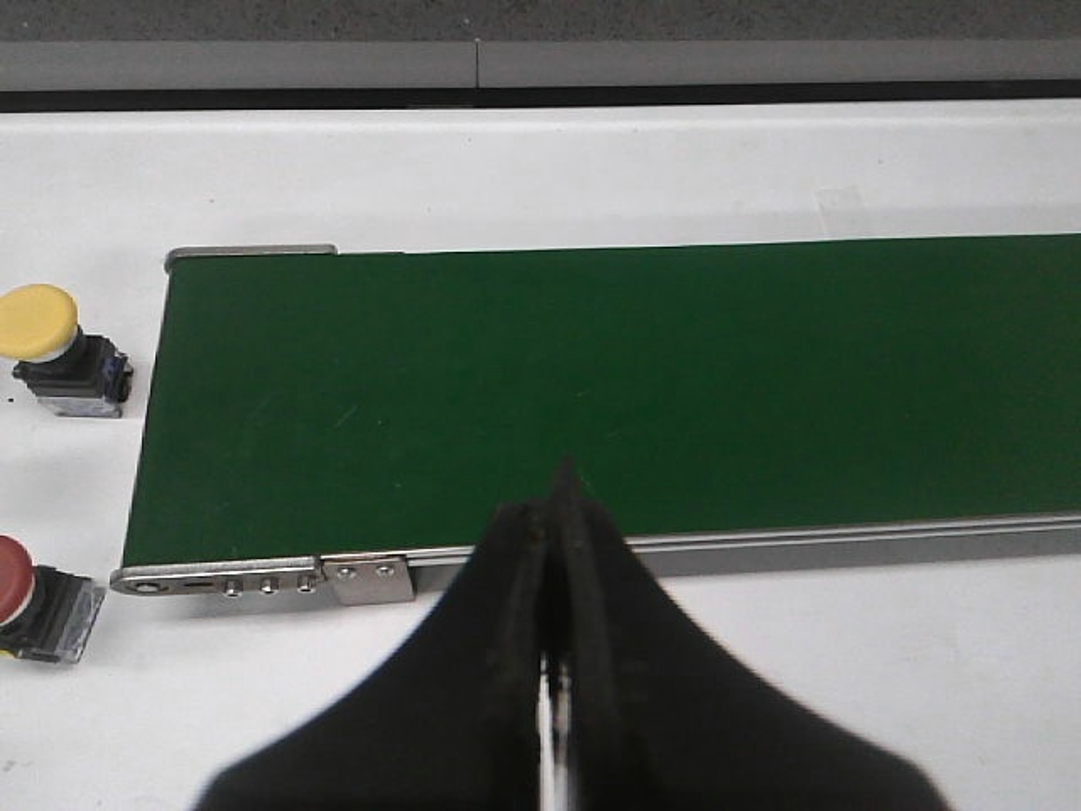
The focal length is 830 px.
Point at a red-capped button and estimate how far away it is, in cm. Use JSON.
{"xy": [17, 570], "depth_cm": 31.8}
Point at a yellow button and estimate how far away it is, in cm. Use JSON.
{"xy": [39, 313], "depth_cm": 36.9}
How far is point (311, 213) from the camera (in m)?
0.50
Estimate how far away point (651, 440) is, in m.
0.37
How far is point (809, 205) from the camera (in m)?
0.53
